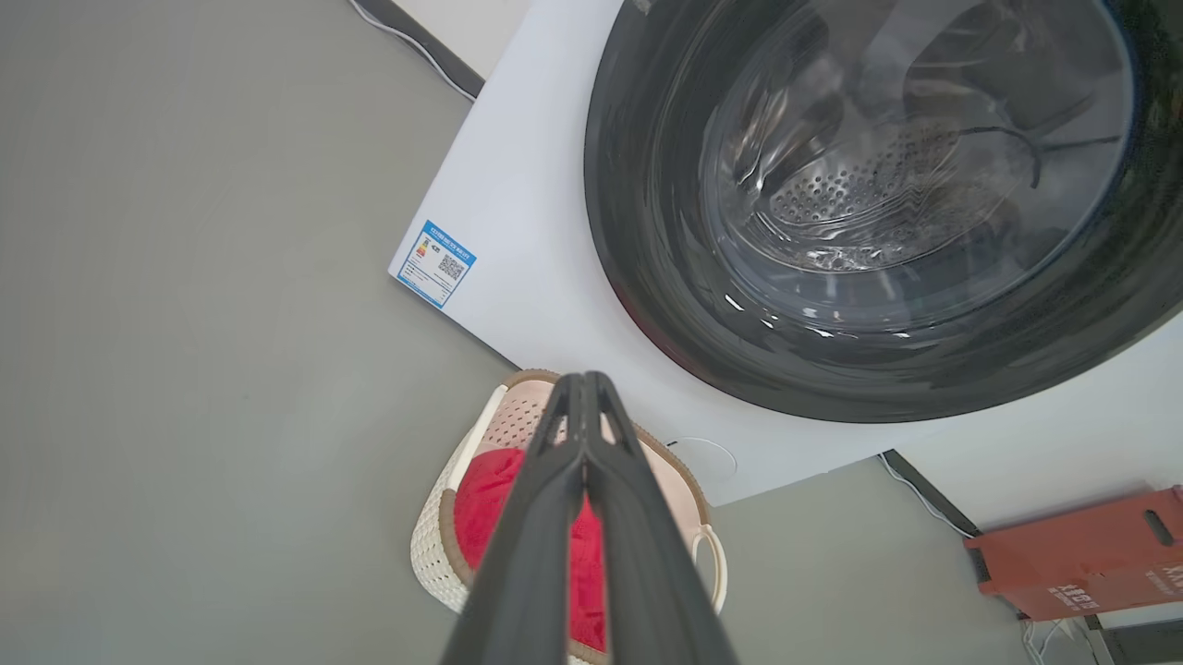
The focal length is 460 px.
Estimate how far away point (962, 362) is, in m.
0.433
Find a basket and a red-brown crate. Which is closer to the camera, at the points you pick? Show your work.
Basket: at (430, 541), depth ≈ 36.2 cm
Red-brown crate: at (1082, 564), depth ≈ 135.3 cm
Comparison: 36.2 < 135.3
Answer: basket
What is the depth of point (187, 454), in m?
0.404
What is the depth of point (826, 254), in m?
0.466
